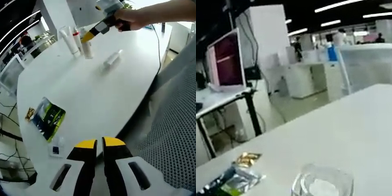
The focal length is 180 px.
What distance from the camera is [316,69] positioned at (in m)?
3.91

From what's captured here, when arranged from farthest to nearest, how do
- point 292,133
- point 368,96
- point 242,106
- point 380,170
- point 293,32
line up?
point 293,32 → point 242,106 → point 368,96 → point 292,133 → point 380,170

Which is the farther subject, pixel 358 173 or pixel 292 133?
pixel 292 133

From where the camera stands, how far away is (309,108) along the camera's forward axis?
3.14m

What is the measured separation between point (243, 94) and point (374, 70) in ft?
2.60

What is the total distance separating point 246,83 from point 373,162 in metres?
0.53

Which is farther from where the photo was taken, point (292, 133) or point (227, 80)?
point (227, 80)

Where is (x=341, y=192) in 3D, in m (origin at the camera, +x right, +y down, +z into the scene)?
(0.023, 0.044, 0.078)

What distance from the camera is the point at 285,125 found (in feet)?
2.02

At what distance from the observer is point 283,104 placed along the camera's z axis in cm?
368.3

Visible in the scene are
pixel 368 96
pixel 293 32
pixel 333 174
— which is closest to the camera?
pixel 333 174

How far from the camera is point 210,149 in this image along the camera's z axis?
1.48 meters

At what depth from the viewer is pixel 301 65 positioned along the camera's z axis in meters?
3.60

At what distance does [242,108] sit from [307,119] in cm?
144.0

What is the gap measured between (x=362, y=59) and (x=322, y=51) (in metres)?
2.21

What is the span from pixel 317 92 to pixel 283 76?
0.90 metres

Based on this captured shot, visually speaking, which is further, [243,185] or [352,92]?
[352,92]

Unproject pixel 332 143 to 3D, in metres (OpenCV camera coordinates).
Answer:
(0.094, 0.110, 0.438)

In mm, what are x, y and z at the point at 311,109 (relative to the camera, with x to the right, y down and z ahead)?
(295, 193, 3036)

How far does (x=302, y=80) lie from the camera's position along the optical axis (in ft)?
12.52

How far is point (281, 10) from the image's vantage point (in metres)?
4.55

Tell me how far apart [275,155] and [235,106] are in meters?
1.61

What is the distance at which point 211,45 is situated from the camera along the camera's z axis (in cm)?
83.5
